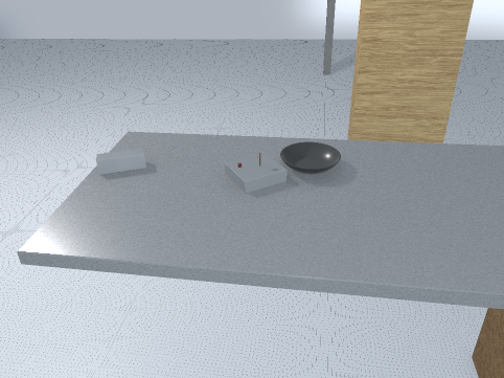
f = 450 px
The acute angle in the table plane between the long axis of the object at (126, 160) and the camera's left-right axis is 16°.
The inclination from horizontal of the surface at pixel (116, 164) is 90°.
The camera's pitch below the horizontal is 31°.
